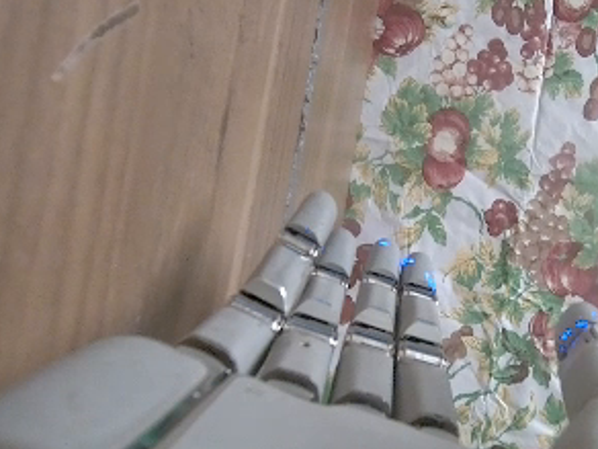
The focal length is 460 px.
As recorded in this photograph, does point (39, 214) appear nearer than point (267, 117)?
Yes

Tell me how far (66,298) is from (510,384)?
51.6cm

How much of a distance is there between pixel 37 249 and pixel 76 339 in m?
0.027

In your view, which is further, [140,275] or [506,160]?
[506,160]

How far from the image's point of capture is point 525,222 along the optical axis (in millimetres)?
531

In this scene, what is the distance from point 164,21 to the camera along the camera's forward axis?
0.160 meters

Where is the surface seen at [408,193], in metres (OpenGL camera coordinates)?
(0.138, 0.036, -0.570)

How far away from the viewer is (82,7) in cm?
12.8

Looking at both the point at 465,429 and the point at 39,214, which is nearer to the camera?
the point at 39,214

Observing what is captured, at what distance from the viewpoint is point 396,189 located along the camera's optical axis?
0.574 meters

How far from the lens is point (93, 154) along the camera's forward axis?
0.446ft

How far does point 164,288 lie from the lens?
0.583ft

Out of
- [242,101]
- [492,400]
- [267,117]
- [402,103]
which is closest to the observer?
[242,101]

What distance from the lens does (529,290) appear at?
0.519m

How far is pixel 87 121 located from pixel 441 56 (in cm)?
53.7

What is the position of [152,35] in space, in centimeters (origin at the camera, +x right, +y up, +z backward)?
(-3.8, 4.8, -15.5)

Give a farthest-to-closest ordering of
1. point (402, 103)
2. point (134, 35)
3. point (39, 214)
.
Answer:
point (402, 103) > point (134, 35) > point (39, 214)

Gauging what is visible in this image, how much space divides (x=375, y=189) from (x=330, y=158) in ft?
0.504

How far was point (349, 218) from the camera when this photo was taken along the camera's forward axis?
58.1cm

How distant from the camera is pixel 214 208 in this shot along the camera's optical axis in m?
0.209

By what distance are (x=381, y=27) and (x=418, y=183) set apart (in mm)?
187

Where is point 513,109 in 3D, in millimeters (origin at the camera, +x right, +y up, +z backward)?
(269, 137, -554)

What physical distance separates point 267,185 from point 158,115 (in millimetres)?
112
